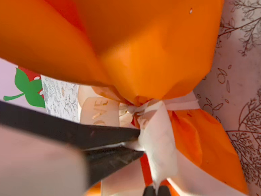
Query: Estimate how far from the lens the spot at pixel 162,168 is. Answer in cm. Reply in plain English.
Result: The camera sees the spot at pixel 162,168 at a depth of 10 cm.
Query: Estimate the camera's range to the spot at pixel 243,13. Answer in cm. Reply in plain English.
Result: The camera sees the spot at pixel 243,13 at a depth of 12 cm.
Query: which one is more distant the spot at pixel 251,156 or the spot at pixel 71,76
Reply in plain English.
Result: For the spot at pixel 251,156 versus the spot at pixel 71,76, the deeper object is the spot at pixel 251,156.
